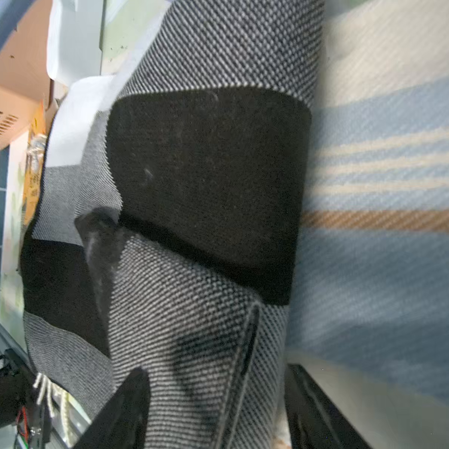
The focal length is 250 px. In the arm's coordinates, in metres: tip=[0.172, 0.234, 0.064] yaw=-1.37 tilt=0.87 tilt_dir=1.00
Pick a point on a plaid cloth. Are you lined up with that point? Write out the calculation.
Plaid cloth: pixel (214, 172)
Spot straight below the gripper: (222, 371)
Error right in the image ≈ -0.006 m
Error up in the image ≈ 0.077 m
Image right, in the arm's axes = (cos(yaw), sin(yaw)) = (cos(-1.37), sin(-1.37)) = (0.199, -0.980)
Image up, in the arm's axes = (-sin(yaw), cos(yaw)) = (0.980, 0.199)
Move = error right × image right + error up × image up = -0.006 × (0.199, -0.980) + 0.077 × (0.980, 0.199) = (0.074, 0.021) m
Target = tip + move = (0.172, 0.234) + (0.074, 0.021) = (0.246, 0.255) m
Distance to move = √(0.074² + 0.021²) = 0.077 m
Lined up (within 0.02 m)? 0.077 ≥ 0.02, so no
